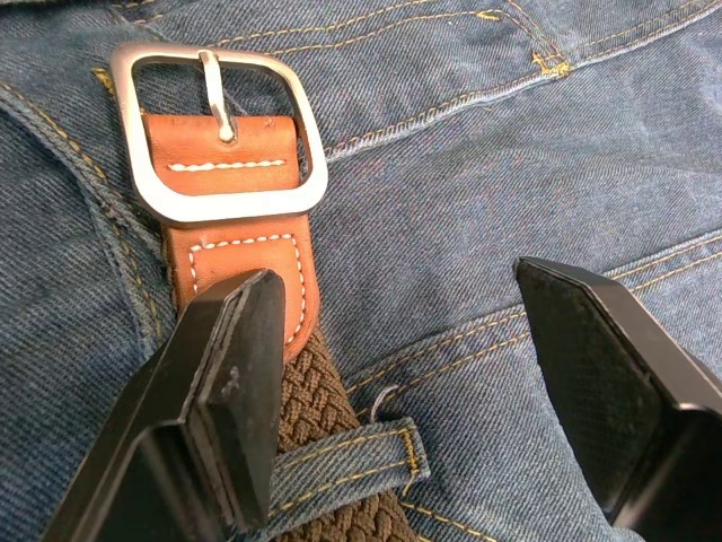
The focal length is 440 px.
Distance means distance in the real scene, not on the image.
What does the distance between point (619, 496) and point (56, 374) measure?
10.0 centimetres

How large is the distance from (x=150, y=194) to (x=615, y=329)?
8.7cm

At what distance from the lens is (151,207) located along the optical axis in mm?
89

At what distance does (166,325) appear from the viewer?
93mm

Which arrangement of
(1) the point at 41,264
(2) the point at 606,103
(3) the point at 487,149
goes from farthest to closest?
1. (2) the point at 606,103
2. (3) the point at 487,149
3. (1) the point at 41,264

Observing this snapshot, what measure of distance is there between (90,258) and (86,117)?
0.032 metres

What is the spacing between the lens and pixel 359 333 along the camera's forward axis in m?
0.116

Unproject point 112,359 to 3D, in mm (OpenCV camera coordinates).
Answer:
(-50, 19, 88)

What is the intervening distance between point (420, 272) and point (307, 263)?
34mm

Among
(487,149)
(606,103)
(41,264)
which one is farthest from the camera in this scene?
(606,103)

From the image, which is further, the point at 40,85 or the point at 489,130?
the point at 489,130

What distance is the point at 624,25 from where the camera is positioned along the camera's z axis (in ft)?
0.632

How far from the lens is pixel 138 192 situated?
8.9 cm

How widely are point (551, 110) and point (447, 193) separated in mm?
66

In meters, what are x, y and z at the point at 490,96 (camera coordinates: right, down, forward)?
(0.044, -0.058, 0.153)

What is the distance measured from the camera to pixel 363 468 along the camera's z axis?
0.092 metres

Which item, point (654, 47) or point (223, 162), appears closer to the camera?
point (223, 162)

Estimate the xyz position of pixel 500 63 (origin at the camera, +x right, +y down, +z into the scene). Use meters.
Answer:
(0.049, -0.072, 0.159)

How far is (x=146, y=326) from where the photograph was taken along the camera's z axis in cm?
9.0

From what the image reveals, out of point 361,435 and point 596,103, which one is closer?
point 361,435

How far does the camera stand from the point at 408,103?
138 mm

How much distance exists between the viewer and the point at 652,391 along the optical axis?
0.195 ft

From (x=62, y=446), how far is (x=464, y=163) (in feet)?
0.408
